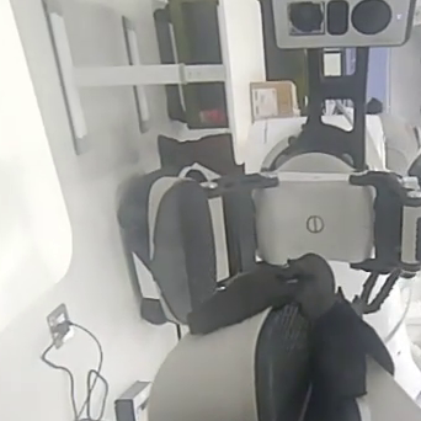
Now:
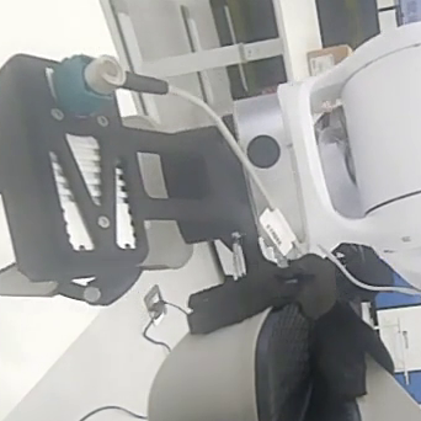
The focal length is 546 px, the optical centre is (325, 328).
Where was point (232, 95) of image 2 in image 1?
[168, 114]
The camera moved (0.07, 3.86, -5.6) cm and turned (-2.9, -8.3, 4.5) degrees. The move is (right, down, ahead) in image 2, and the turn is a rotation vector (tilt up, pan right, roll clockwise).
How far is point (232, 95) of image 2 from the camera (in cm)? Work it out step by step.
Same point in image 1: (168, 114)
Lens distortion: small
With the camera's turn undone = (168, 114) rotated by (2.9, 8.3, -4.5) degrees = (231, 99)
Parallax in y = 99 − 95 = 4 px, too small to triangulate
Depth by eye ≈ 291.9 cm
